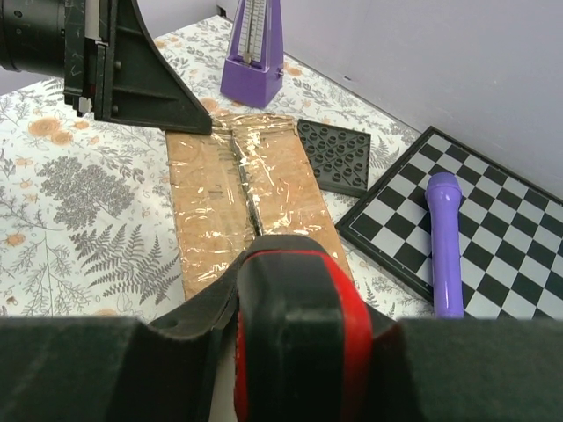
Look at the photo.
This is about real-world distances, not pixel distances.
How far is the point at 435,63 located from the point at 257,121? about 17.7 in
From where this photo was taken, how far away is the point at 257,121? about 11.4 in
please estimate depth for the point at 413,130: about 25.8 in
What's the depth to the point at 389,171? about 21.7 in
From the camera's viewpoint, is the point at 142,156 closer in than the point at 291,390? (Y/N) N
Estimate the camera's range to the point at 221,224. about 8.7 in
